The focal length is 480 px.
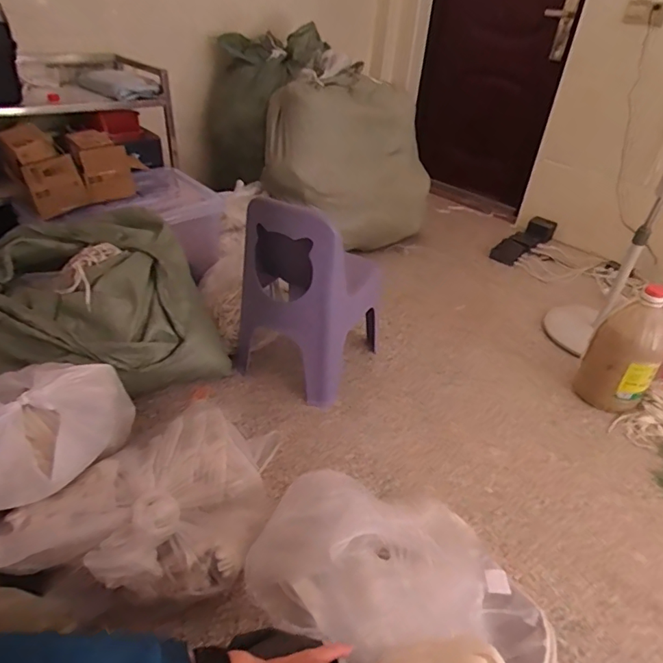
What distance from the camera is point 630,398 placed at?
4.657ft

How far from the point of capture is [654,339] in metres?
1.323

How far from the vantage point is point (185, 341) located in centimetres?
134.3

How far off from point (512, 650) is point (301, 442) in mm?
687

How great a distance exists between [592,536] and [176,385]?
117.1 cm

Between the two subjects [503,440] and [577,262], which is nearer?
[503,440]

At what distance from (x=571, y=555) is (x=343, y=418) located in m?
0.657

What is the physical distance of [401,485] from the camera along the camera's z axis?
121.1cm

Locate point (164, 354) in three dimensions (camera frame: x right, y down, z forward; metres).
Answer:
(-0.447, 0.062, 1.295)

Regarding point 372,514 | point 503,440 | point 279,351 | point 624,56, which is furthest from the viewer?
point 624,56

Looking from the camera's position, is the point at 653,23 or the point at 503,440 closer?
the point at 503,440

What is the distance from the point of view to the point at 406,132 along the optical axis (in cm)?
198.0

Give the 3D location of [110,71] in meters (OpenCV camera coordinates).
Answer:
(-0.760, -0.896, 1.686)

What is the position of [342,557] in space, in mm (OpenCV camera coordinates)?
(16, 325, 679)

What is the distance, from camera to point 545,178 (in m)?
2.330

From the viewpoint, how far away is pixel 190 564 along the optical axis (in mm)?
864

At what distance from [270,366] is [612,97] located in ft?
6.135

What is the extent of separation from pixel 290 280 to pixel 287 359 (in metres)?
0.263

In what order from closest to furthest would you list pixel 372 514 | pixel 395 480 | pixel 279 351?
pixel 372 514 → pixel 395 480 → pixel 279 351

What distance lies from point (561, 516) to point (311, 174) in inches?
54.90

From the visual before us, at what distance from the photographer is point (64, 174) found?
4.533 ft

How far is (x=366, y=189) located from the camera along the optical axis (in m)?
1.982

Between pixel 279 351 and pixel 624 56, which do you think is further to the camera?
pixel 624 56
